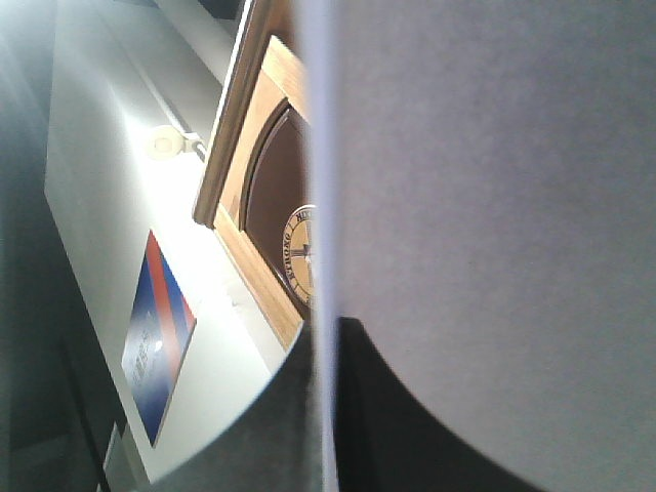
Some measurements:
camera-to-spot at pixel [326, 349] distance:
0.100 m
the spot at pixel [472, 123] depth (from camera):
0.182 m
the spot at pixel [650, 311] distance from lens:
0.195 m
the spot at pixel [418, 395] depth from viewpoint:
0.167 m
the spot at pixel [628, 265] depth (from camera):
0.204 m
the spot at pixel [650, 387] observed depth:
0.202 m
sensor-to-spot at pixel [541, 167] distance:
0.190 m
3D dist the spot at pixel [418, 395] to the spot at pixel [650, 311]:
0.100 m
